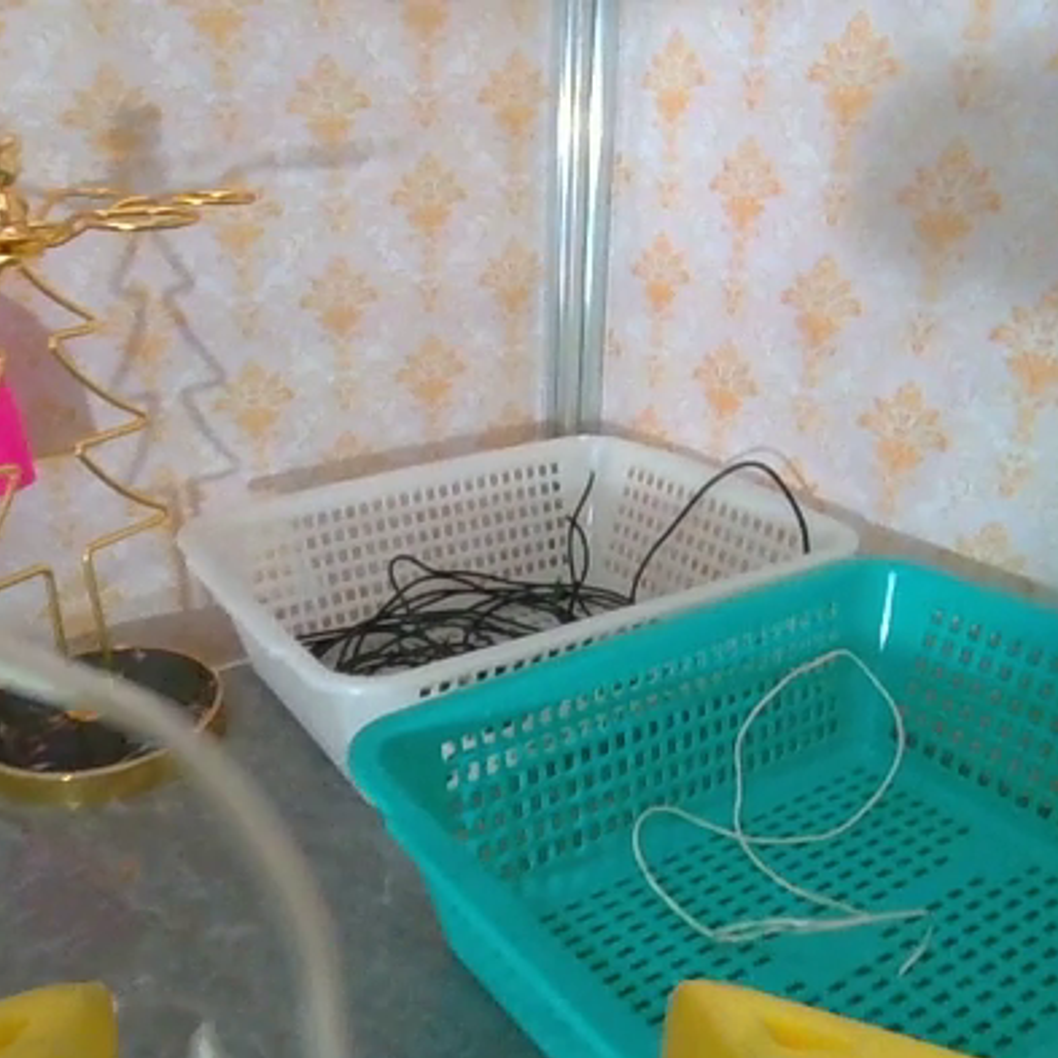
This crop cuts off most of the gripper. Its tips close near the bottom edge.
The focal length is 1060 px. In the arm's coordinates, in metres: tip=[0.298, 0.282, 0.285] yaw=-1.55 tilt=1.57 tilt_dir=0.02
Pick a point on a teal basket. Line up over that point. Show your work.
Teal basket: at (596, 782)
Spot straight below the gripper: below the image
Error right in the image ≈ 0.093 m
Error up in the image ≈ 0.354 m
Image right, in the arm's axes = (cos(yaw), sin(yaw)) = (cos(-1.55), sin(-1.55)) = (0.021, -1.000)
Image up, in the arm's axes = (-sin(yaw), cos(yaw)) = (1.000, 0.021)
Move = error right × image right + error up × image up = 0.093 × (0.021, -1.000) + 0.354 × (1.000, 0.021) = (0.356, -0.086) m
Target = tip + move = (0.298, 0.282) + (0.356, -0.086) = (0.654, 0.196) m
Length of the move = √(0.356² + (-0.086)²) = 0.366 m
Lined up before the move (within 0.02 m)? 0.366 ≥ 0.02, so no
